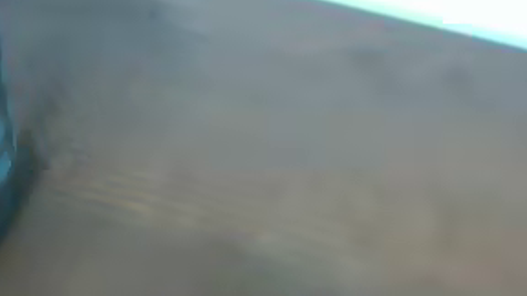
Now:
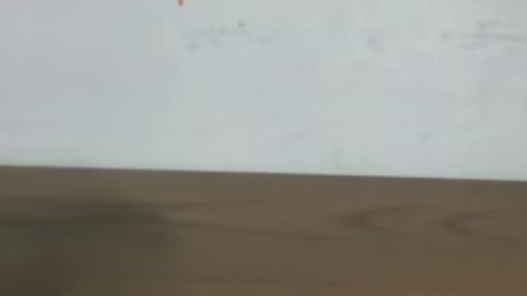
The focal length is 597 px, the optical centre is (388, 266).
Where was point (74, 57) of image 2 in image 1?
out of view
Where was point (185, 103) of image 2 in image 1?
out of view
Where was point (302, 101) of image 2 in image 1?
out of view
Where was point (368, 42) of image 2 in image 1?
out of view
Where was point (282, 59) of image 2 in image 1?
out of view
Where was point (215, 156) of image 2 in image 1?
out of view
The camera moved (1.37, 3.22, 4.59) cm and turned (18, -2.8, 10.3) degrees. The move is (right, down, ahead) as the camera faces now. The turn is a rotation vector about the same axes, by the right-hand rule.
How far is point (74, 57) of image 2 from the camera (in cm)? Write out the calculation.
In image 1: out of view, so can't triangulate
Depth ≈ 56.3 cm
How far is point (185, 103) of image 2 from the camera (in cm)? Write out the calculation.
In image 1: out of view, so can't triangulate
Depth ≈ 58.4 cm
